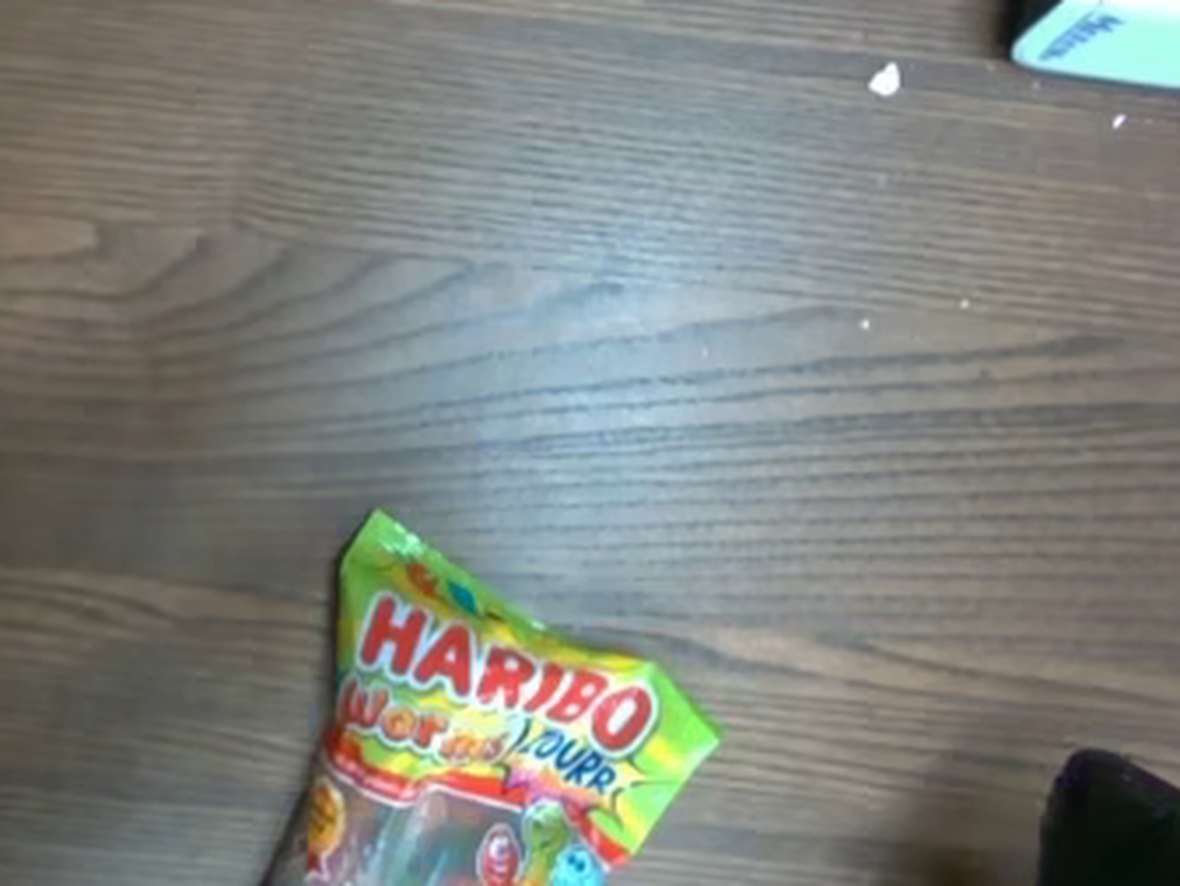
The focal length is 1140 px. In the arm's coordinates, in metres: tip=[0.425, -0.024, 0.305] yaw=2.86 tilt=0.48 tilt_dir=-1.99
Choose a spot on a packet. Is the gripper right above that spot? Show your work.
Packet: pixel (516, 744)
Spot straight below the gripper: (365, 525)
Error right in the image ≈ 0.049 m
Error up in the image ≈ -0.069 m
Image right, in the arm's axes = (cos(yaw), sin(yaw)) = (cos(2.86), sin(2.86)) = (-0.961, 0.278)
Image up, in the arm's axes = (-sin(yaw), cos(yaw)) = (-0.278, -0.961)
Move = error right × image right + error up × image up = 0.049 × (-0.961, 0.278) + (-0.069) × (-0.278, -0.961) = (-0.028, 0.080) m
Goal = tip + move = (0.425, -0.024) + (-0.028, 0.080) = (0.397, 0.056) m
Length of the move = √((-0.028)² + 0.080²) = 0.085 m
Lined up (within 0.02 m)? 0.085 ≥ 0.02, so no
